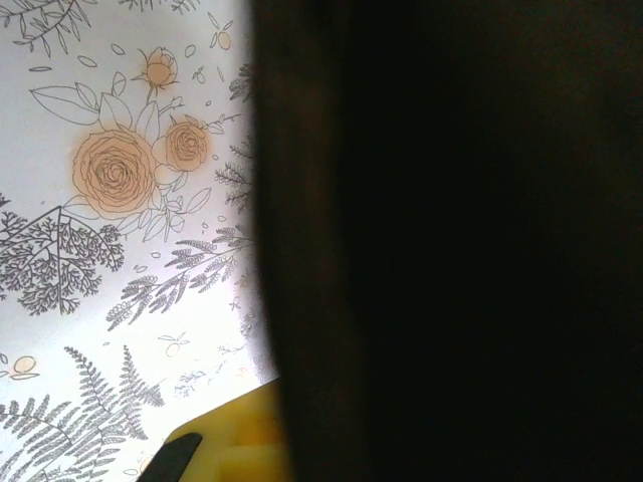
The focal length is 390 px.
The point at (133, 297) is how far from the camera? No need to be exact.
Answer:
~20 centimetres
Depth of the point at (123, 308) from the viewer? No need to be exact.
Answer:
~20 centimetres
What is the depth value of the point at (124, 154)? No need to be exact.
Answer:
~18 centimetres
